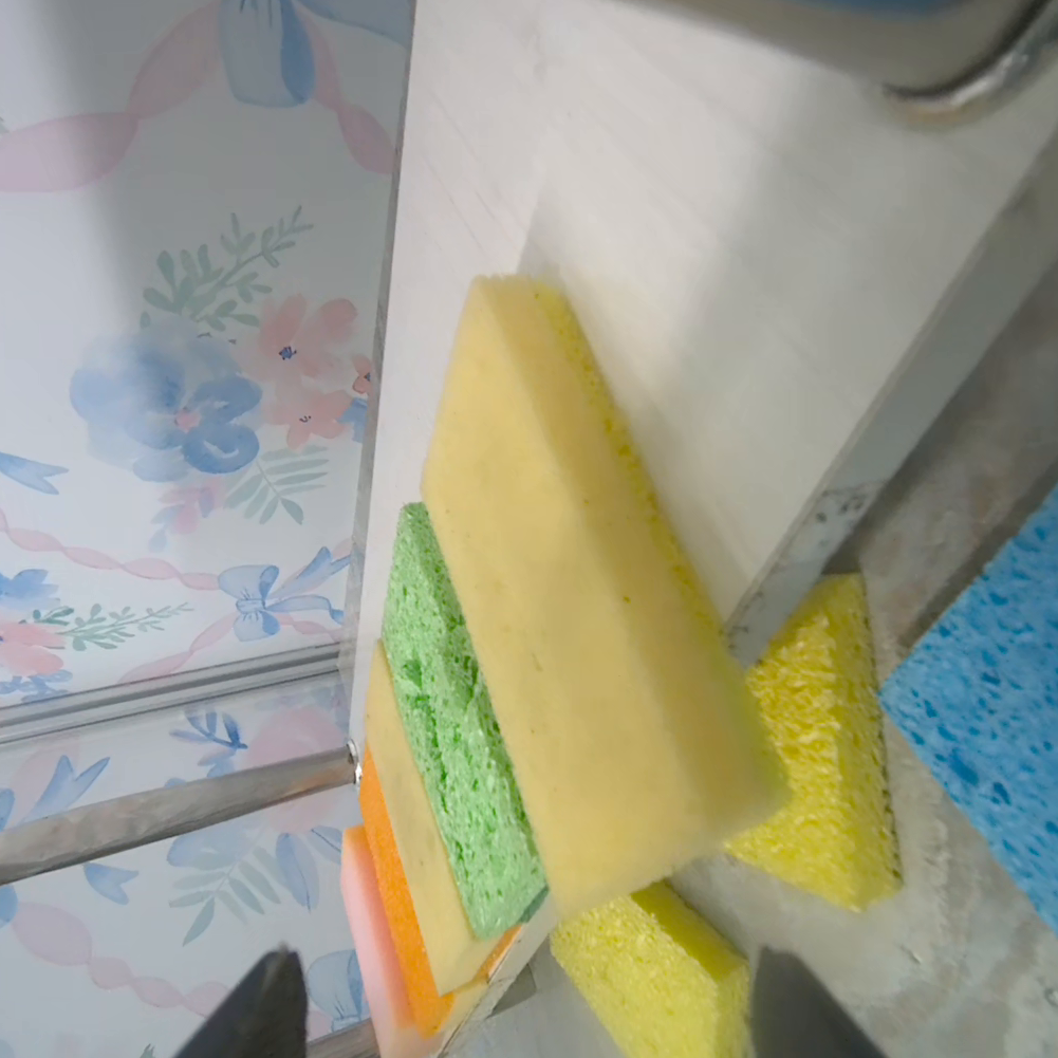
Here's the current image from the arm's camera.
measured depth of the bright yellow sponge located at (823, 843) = 182 mm
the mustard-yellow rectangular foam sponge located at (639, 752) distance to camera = 129 mm
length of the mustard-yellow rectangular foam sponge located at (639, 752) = 125 mm
